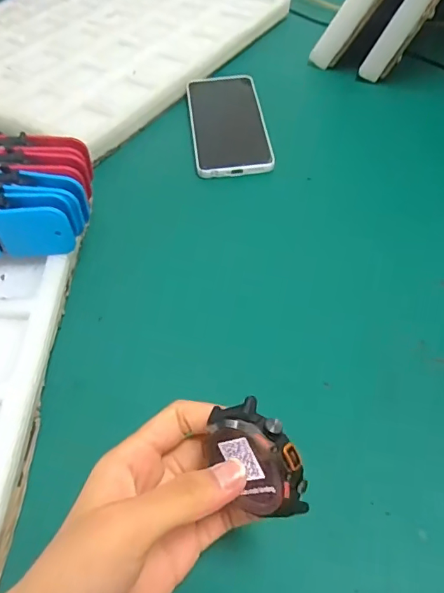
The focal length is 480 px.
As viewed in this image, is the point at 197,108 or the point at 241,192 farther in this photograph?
the point at 197,108

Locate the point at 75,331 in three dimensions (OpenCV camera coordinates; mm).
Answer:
(-112, 27, 365)

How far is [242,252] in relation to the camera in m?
0.43

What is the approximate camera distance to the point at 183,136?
1.674 feet

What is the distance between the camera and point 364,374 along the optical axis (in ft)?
1.14

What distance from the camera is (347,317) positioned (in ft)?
1.26

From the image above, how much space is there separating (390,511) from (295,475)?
0.12 metres

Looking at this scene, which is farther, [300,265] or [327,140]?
[327,140]

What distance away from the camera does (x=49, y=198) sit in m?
0.35

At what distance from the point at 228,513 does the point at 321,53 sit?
548 mm

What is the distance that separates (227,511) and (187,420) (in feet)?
0.17

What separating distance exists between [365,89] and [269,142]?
0.16 m

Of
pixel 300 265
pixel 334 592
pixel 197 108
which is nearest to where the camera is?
pixel 334 592

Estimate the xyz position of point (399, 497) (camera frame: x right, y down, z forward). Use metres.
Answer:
(0.107, 0.121, 0.286)

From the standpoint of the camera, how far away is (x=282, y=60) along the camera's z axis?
0.60 metres

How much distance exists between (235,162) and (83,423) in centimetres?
29.0

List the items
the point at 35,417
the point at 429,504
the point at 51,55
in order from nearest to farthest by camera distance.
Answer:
the point at 429,504
the point at 35,417
the point at 51,55

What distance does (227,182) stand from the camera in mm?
474

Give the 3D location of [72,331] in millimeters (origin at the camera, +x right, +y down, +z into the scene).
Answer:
(-115, 27, 364)

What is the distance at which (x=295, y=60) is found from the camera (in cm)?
60.3

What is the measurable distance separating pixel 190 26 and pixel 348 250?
1.326 ft

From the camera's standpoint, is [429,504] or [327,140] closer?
[429,504]

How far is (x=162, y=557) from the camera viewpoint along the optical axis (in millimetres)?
222
